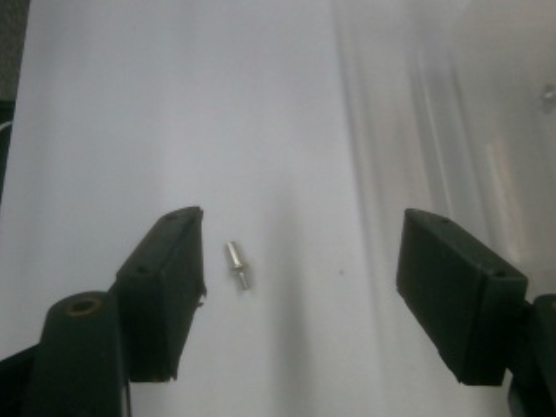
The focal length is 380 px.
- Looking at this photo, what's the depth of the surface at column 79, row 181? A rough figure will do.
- 6 inches.
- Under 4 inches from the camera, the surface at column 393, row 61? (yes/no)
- No.
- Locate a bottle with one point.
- Not in the image.
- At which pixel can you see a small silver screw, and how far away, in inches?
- column 237, row 264, 6 inches
